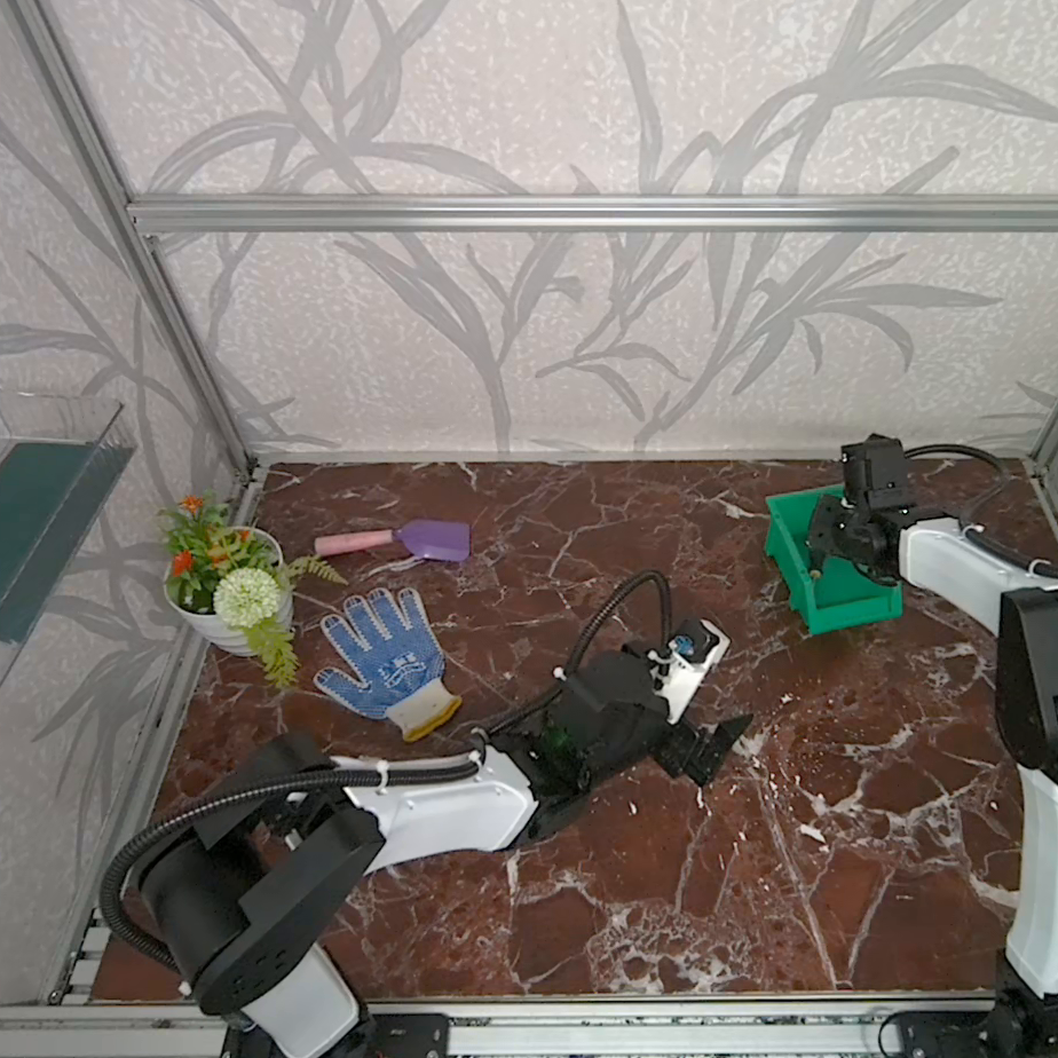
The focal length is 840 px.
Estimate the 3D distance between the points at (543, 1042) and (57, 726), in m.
0.588
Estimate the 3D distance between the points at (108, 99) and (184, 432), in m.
0.411
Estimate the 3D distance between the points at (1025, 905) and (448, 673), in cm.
63.7
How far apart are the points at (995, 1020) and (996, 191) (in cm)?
85.3
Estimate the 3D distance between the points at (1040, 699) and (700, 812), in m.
0.425
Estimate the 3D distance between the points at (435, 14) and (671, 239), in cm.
34.8
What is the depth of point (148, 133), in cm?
90.5
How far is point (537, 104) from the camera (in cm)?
89.4
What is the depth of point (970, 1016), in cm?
76.8
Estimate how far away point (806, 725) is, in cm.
97.0
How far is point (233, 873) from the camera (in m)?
0.468
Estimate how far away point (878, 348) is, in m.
1.140
